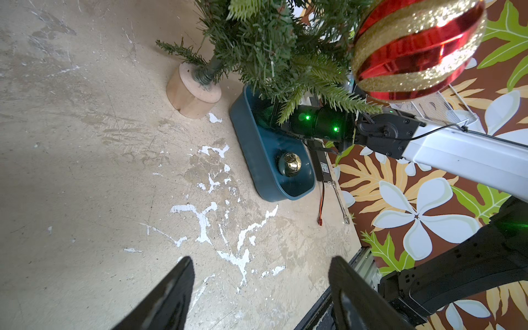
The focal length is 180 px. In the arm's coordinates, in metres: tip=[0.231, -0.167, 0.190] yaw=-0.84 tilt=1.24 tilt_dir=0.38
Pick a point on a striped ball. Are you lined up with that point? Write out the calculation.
Striped ball: at (417, 41)
Spot straight below the gripper: (145, 286)
Offset right in the image ≈ 0.025 m
Offset up in the image ≈ 0.104 m
Image right, in the arm's axes = (cos(yaw), sin(yaw)) = (cos(-0.84), sin(-0.84)) = (0.667, -0.745)
Image up, in the arm's axes = (-sin(yaw), cos(yaw)) = (0.745, 0.667)
Move = offset right × image right + offset up × image up = 0.025 × (0.667, -0.745) + 0.104 × (0.745, 0.667) = (0.094, 0.051) m
New position = tip + move = (0.231, -0.167) + (0.094, 0.051) = (0.325, -0.116) m
Length of the move = √(0.094² + 0.051²) = 0.107 m
Lined up (within 0.02 m)? 0.107 ≥ 0.02, so no
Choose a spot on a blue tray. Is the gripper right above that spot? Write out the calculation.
Blue tray: at (272, 188)
Spot straight below the gripper: (145, 286)
Offset right in the image ≈ 0.149 m
Offset up in the image ≈ 0.146 m
Image right, in the arm's axes = (cos(yaw), sin(yaw)) = (cos(-0.84), sin(-0.84)) = (0.667, -0.745)
Image up, in the arm's axes = (-sin(yaw), cos(yaw)) = (0.745, 0.667)
Move = offset right × image right + offset up × image up = 0.149 × (0.667, -0.745) + 0.146 × (0.745, 0.667) = (0.208, -0.014) m
New position = tip + move = (0.231, -0.167) + (0.208, -0.014) = (0.439, -0.181) m
Length of the move = √(0.208² + (-0.014)²) = 0.208 m
Lined up (within 0.02 m)? 0.208 ≥ 0.02, so no
